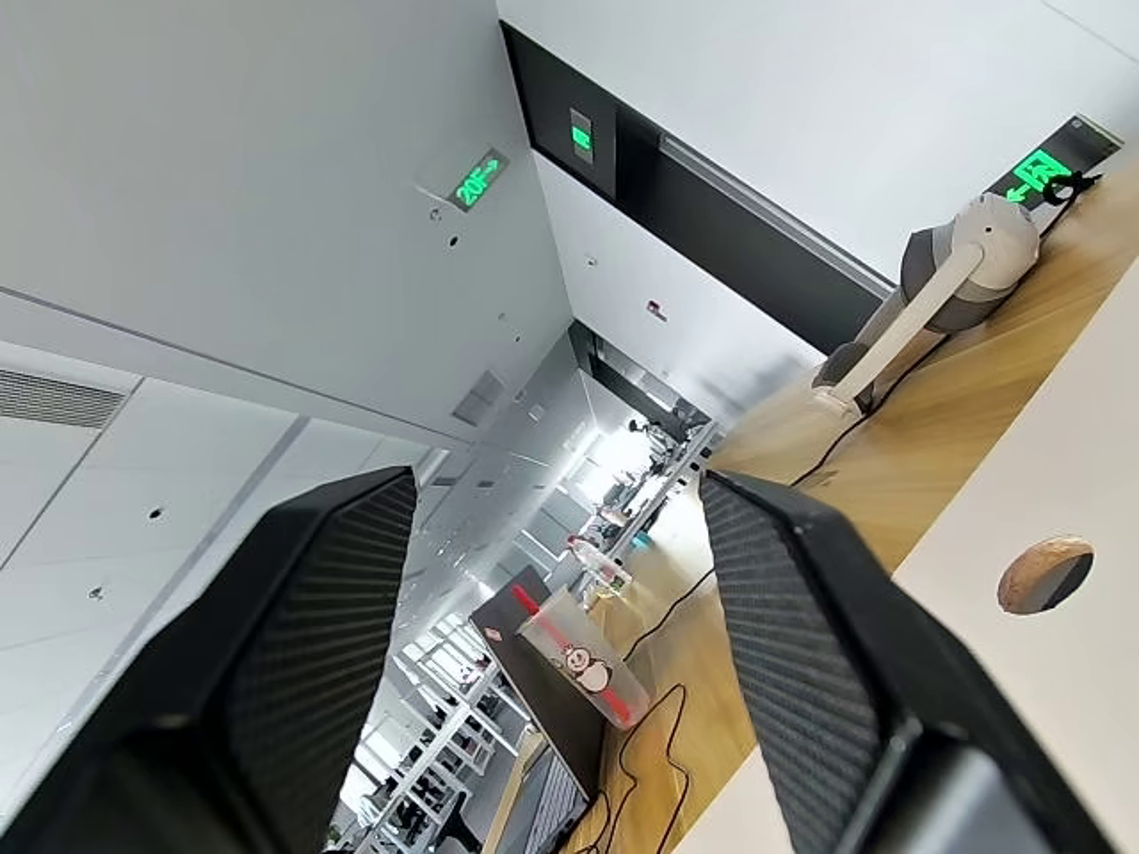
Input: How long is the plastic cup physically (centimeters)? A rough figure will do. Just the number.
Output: 18
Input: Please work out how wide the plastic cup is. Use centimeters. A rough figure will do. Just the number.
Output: 6
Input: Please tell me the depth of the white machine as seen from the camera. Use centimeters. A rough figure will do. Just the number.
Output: 55
